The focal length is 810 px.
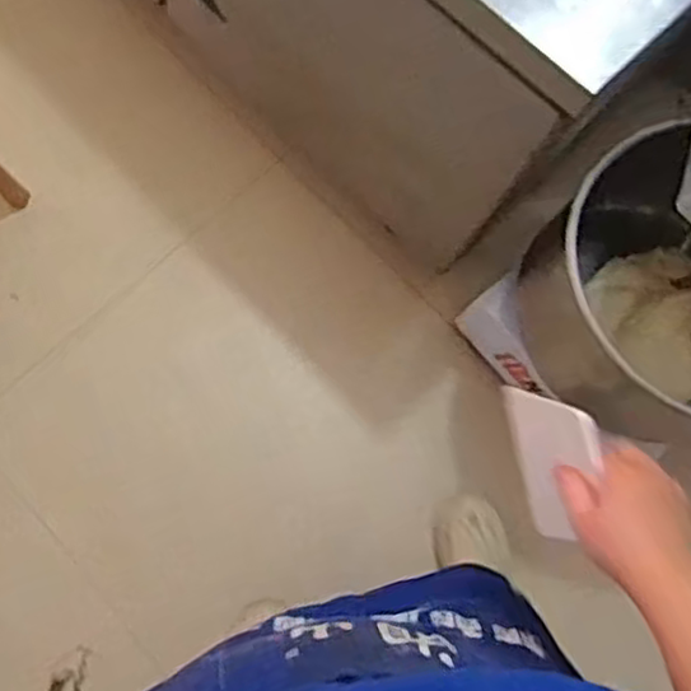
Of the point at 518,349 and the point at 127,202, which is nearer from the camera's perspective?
the point at 518,349

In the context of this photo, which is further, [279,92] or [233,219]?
[233,219]

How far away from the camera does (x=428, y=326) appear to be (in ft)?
5.199

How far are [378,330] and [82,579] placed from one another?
0.710m

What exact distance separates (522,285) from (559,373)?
14.9cm

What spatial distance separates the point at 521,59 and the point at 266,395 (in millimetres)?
887

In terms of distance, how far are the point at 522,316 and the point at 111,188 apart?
0.815 meters

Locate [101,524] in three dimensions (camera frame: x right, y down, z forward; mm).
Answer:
(-447, 327, 1478)

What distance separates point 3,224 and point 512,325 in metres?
0.965

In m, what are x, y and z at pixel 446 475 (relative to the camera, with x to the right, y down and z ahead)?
(0.178, 0.233, 1.558)

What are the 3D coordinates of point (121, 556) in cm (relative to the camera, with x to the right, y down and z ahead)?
(-40.4, 37.8, 146.6)

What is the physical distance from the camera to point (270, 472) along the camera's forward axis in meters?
1.566

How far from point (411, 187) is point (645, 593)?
768 mm

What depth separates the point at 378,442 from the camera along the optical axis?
158.2 centimetres

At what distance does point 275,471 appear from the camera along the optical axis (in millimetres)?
1570

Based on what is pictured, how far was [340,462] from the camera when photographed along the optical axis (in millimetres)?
1578

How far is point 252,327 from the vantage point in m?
1.599

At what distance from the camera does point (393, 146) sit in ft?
3.950

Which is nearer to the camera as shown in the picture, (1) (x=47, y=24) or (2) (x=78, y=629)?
(2) (x=78, y=629)

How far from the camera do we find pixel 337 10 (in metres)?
1.063

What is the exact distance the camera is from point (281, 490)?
155.8 cm
